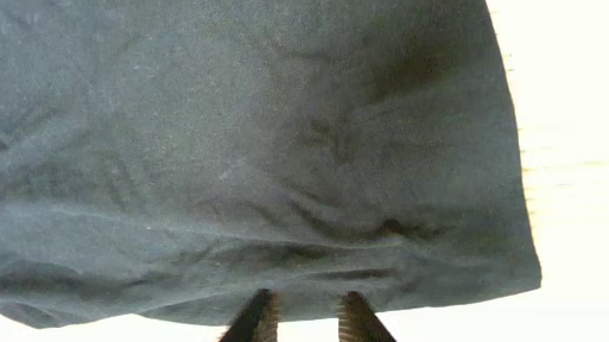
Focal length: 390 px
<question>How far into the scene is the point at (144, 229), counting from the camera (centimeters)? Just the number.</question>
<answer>20.6</answer>
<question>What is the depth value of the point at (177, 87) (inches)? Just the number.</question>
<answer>6.8</answer>
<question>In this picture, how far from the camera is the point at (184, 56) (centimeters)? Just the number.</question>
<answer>16.7</answer>
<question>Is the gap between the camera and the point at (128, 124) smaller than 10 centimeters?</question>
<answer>no</answer>
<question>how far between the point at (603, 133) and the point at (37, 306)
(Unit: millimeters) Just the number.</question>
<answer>316</answer>
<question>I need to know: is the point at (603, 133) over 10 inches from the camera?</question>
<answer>no</answer>
